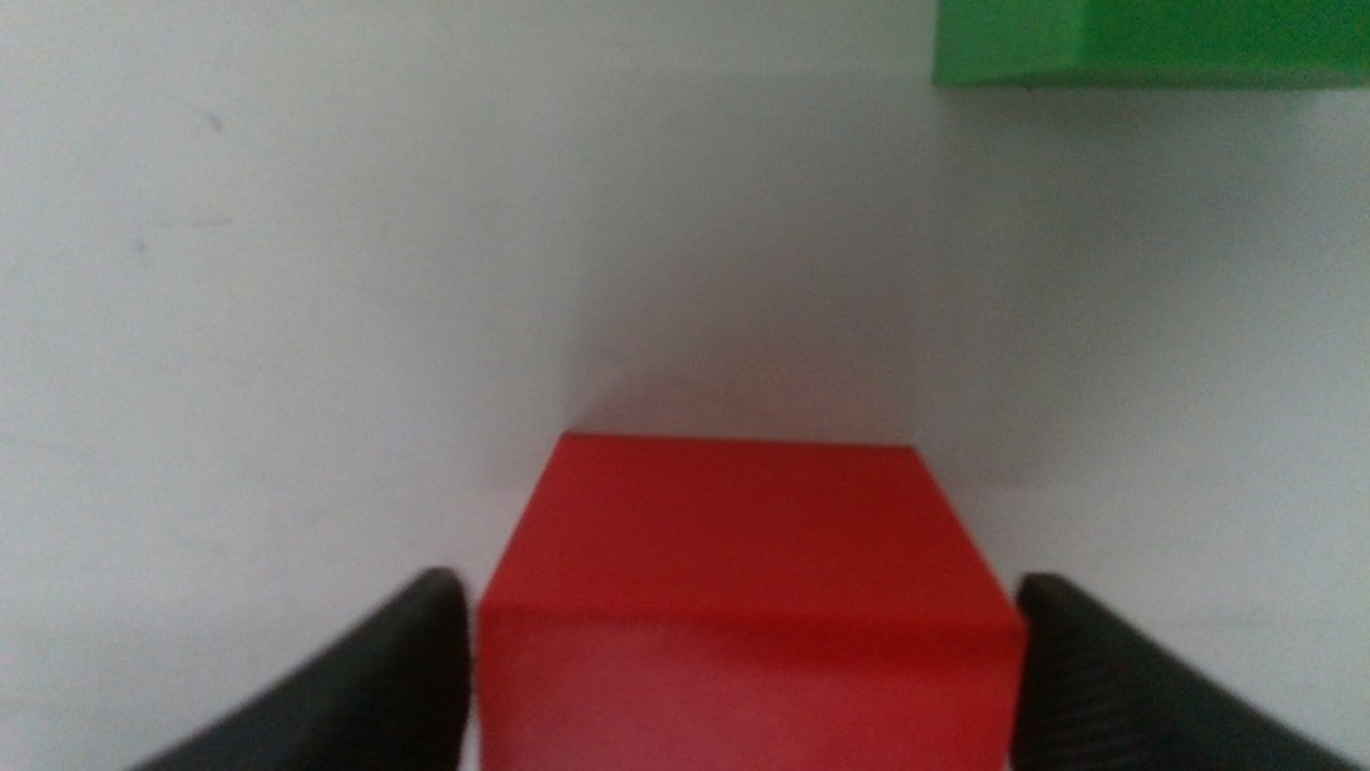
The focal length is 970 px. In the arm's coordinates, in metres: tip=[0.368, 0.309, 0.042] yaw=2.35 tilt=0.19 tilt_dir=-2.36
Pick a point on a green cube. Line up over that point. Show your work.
Green cube: pixel (1171, 43)
Where the gripper would land: (730, 651)
Gap right in the picture ≈ 0.037 m
Gap up in the picture ≈ 0.066 m
Picture right, in the arm's axes = (cos(yaw), sin(yaw)) = (cos(2.35), sin(2.35)) = (-0.703, 0.711)
Picture up, in the arm's axes = (-sin(yaw), cos(yaw)) = (-0.711, -0.703)
Move = gap right × picture right + gap up × picture up = 0.037 × (-0.703, 0.711) + 0.066 × (-0.711, -0.703) = (-0.073, -0.020) m
New position = tip + move = (0.368, 0.309) + (-0.073, -0.020) = (0.295, 0.289) m
Length of the move = √((-0.073)² + (-0.020)²) = 0.076 m
Lined up to begin with (within 0.02 m)? 0.076 ≥ 0.02, so no
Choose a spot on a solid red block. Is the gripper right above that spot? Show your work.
Solid red block: pixel (750, 617)
Where the gripper would land: (730, 651)
Gap right in the picture ≈ 0.001 m
Gap up in the picture ≈ 0.016 m
Picture right, in the arm's axes = (cos(yaw), sin(yaw)) = (cos(2.35), sin(2.35)) = (-0.703, 0.711)
Picture up, in the arm's axes = (-sin(yaw), cos(yaw)) = (-0.711, -0.703)
Move = gap right × picture right + gap up × picture up = 0.001 × (-0.703, 0.711) + 0.016 × (-0.711, -0.703) = (-0.012, -0.011) m
New position = tip + move = (0.368, 0.309) + (-0.012, -0.011) = (0.356, 0.298) m
Length of the move = √((-0.012)² + (-0.011)²) = 0.016 m
Lined up (within 0.02 m)? 0.016 < 0.02, so yes
